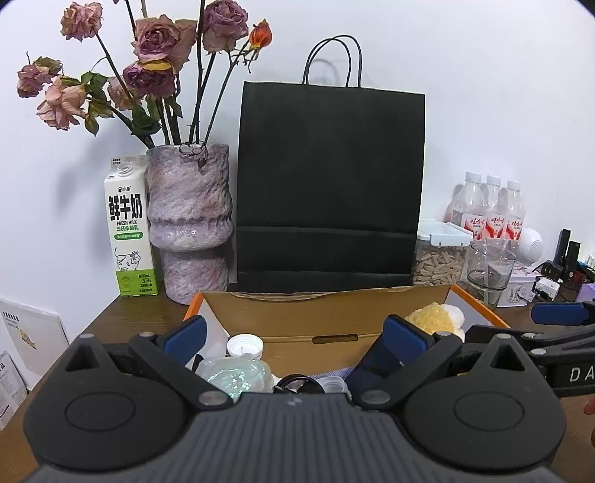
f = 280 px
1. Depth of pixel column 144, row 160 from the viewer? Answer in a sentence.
Its depth is about 39.0 cm.
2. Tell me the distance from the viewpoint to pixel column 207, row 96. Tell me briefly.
Close to 41.4 cm.
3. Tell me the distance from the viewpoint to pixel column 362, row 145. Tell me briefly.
Looks like 34.9 cm.
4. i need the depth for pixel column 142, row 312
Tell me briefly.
Approximately 38.1 cm.
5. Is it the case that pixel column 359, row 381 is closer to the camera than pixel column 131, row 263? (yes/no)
yes
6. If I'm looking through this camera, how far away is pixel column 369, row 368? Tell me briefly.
Maybe 22.7 cm.
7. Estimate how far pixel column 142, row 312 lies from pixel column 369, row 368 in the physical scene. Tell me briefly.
Best guess: 34.2 cm.
